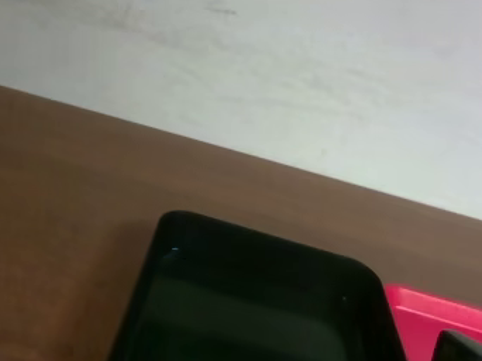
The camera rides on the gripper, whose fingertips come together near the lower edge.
Query: Quick one: lateral offset from the jaws to the black tray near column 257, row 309 (cm)?
Result: right 3.8
Query: What's the camera depth reading for the black tray (cm)?
Result: 36.7
